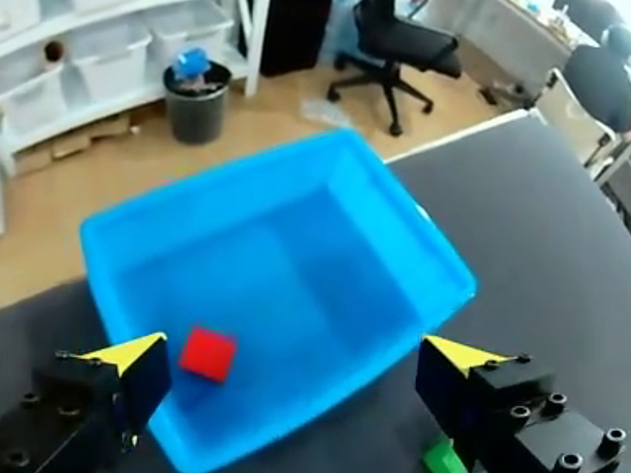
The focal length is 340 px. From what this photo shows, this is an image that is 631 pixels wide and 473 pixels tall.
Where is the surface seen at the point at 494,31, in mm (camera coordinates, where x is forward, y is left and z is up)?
(2092, -1453, 1572)

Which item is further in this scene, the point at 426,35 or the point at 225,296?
the point at 426,35

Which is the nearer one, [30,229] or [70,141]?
[30,229]

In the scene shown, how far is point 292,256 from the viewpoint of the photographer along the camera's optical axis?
0.288 m

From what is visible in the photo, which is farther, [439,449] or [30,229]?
[30,229]

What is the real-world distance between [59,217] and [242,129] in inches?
31.62

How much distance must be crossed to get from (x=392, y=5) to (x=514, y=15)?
1626 mm

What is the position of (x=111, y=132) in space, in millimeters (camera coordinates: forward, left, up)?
(1140, 801, 400)

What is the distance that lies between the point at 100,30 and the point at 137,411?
1.388 meters

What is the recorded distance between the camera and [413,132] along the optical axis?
5.139 ft

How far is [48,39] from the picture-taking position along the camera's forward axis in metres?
0.707

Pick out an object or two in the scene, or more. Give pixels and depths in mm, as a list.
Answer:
- blue box [295,266]: 285 mm
- red cube [209,354]: 205 mm
- green cube [445,465]: 202 mm

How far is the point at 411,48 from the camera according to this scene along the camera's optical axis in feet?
3.850

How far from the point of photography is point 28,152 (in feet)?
3.256

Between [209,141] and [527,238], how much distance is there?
1167 millimetres

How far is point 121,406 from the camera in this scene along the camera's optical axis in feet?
0.231

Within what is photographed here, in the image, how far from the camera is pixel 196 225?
254mm

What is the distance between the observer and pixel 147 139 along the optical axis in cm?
120.6
